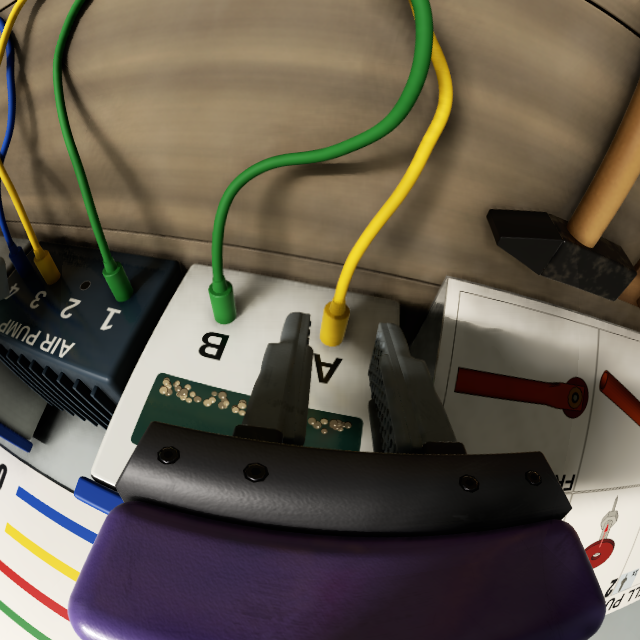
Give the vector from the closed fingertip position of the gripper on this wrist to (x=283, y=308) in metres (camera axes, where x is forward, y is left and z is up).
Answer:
(0.064, 0.034, 0.019)

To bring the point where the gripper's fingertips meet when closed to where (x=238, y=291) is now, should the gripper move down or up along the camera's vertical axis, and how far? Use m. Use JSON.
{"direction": "up", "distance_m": 0.031}

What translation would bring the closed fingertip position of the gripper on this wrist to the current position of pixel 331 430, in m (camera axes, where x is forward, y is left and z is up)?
(0.016, 0.004, -0.048)

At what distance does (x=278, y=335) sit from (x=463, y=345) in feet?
0.385

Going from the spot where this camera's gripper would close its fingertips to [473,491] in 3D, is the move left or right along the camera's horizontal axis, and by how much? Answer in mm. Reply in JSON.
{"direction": "right", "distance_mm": 21}

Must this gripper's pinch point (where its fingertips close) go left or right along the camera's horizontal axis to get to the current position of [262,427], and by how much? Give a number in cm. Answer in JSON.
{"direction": "left", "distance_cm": 2.4}

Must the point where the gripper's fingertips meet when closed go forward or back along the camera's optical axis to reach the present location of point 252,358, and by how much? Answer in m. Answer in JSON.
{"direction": "forward", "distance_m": 0.039}

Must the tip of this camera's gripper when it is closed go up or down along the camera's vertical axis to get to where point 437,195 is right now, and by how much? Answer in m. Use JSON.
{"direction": "up", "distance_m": 0.080}

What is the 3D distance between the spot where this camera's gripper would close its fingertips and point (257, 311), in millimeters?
81

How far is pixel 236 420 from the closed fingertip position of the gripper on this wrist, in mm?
70

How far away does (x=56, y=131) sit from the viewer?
15.3 cm

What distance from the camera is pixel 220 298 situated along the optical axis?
0.607 feet

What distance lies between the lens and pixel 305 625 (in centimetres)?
3.1

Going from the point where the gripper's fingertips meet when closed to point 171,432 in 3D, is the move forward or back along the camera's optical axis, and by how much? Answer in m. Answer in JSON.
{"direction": "back", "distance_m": 0.091}

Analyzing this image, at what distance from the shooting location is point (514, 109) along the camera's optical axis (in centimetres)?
11.7

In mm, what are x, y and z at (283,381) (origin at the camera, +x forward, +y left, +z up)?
(99, 11, -19)

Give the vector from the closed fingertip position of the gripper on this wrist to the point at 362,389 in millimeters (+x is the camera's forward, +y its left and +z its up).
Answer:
(33, -15, -29)

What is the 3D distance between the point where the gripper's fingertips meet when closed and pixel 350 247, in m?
0.078

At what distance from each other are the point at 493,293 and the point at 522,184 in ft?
0.259

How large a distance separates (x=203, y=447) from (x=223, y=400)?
0.388 ft
